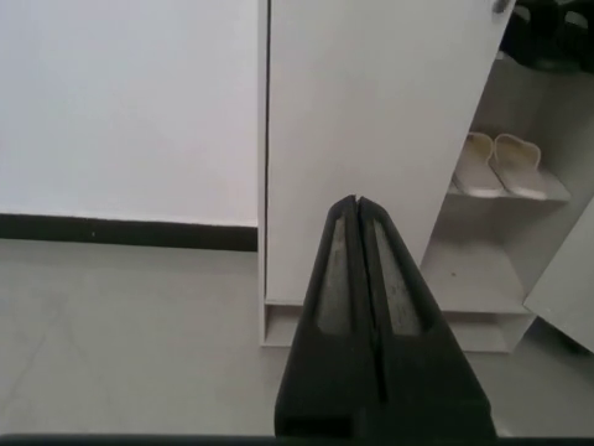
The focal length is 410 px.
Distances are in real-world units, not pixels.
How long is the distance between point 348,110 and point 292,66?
2.81 inches

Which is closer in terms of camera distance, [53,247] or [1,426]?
[1,426]

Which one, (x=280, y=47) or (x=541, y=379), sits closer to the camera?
(x=280, y=47)

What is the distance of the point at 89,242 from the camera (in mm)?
846

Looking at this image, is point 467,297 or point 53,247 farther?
point 53,247

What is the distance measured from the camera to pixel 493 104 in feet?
2.191

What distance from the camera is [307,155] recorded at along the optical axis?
44.1 centimetres

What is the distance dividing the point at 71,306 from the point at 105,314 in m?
0.066

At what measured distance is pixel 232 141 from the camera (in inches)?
28.03

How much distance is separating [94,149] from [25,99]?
120mm

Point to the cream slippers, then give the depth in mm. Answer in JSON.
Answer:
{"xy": [501, 167], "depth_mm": 592}

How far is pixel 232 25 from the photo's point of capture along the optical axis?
597mm

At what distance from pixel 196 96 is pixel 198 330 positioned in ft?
1.304

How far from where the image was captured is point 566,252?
556 millimetres

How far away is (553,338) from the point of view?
2.497 feet

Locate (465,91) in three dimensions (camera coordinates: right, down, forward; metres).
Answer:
(0.171, -0.134, 0.400)

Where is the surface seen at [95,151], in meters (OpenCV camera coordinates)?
(-0.352, -0.125, 0.731)

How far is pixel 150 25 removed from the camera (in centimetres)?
60.1
